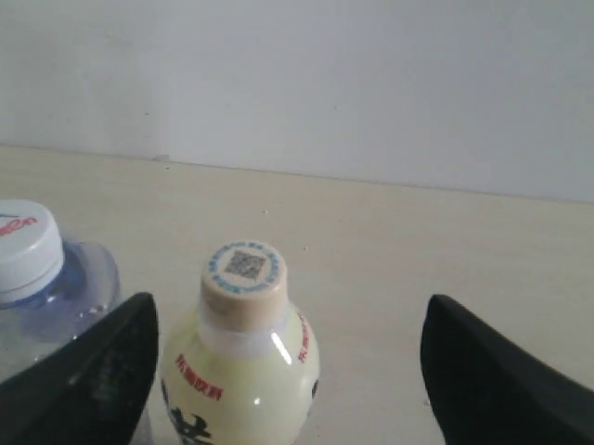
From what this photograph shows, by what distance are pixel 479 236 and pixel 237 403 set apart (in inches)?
16.95

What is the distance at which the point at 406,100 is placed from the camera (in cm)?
51.2

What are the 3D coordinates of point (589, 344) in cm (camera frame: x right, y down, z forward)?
(26.1, 12.5, 41.0)

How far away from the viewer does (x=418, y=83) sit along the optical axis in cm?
49.8

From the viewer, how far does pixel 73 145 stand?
0.577 metres

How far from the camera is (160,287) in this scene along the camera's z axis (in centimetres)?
42.0

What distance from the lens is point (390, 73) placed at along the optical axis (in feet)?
1.616

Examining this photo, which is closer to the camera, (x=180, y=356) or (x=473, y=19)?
(x=180, y=356)

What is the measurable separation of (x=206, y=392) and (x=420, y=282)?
0.334m

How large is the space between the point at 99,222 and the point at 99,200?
0.041m

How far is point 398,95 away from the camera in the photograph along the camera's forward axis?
0.508 m

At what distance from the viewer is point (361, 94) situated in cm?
51.1

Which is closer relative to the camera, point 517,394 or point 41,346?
point 517,394

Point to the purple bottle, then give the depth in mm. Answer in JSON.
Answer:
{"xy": [36, 269], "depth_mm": 143}

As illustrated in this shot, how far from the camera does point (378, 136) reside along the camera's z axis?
0.545 meters

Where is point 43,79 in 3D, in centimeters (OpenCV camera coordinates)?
(-28.6, -14.1, 52.3)

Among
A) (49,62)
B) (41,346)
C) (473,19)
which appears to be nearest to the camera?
(41,346)

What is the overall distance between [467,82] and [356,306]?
26.8 cm
